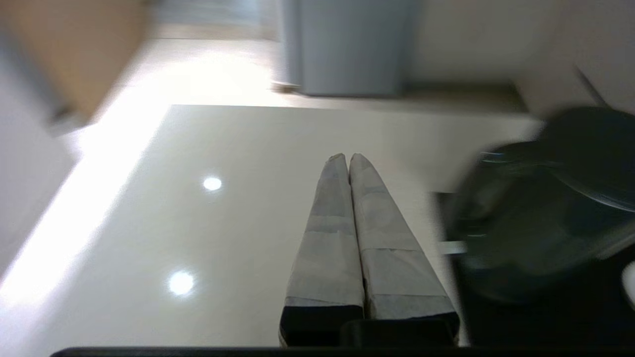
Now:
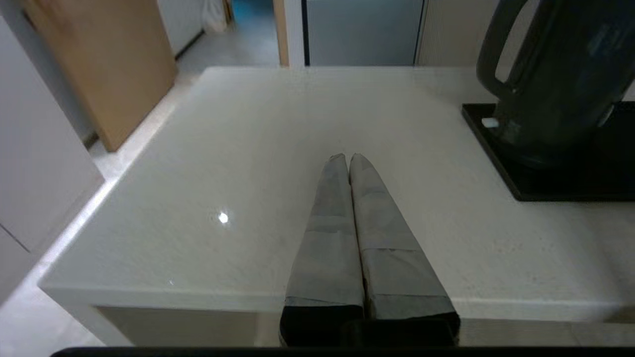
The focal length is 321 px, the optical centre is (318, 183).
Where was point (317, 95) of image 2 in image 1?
[280, 156]
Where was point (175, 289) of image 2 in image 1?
out of view
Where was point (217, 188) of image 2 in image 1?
[159, 314]
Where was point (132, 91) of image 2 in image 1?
[102, 52]
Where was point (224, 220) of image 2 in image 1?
out of view
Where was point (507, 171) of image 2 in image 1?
[467, 302]
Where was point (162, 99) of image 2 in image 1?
[138, 56]
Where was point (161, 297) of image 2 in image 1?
out of view
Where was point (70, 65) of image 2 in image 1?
[22, 32]
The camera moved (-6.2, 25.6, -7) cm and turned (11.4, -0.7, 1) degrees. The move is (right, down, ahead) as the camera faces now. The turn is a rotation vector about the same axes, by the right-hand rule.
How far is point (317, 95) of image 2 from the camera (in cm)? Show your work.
Match in image 1: (280, 156)
Lens distortion: small
With the camera's turn undone = (280, 156) rotated by (-11.4, 0.7, -1) degrees = (284, 221)
Disparity in y = 221 - 95 = 126 px
Pixels from centre = 221 - 183 = 38 px
Depth = (focal length · move down - pixels from centre · move ahead) / disparity = (321 · 25.6 - 38 · (-7)) / 126 = (8217.6 - (-266)) / 126 = 8483.6 / 126 = 67.3 cm
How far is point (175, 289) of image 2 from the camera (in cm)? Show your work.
Match in image 1: out of view, so can't triangulate
Depth ≈ 34.4 cm
